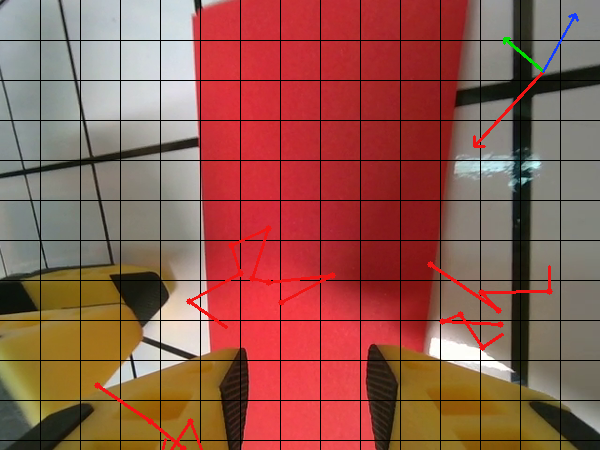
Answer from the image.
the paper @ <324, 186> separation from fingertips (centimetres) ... 5
